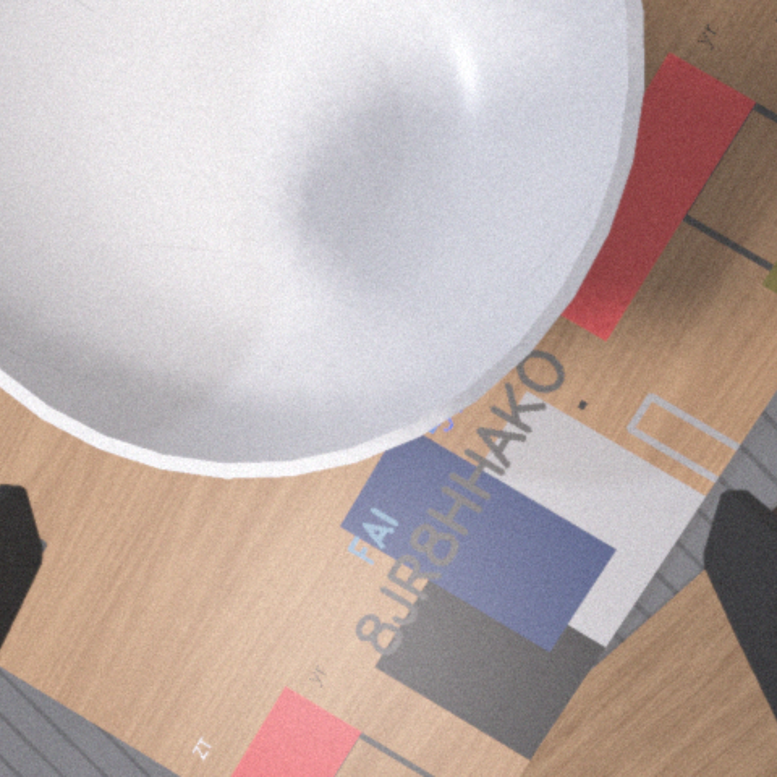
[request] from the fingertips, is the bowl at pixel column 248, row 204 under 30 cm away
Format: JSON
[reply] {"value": true}
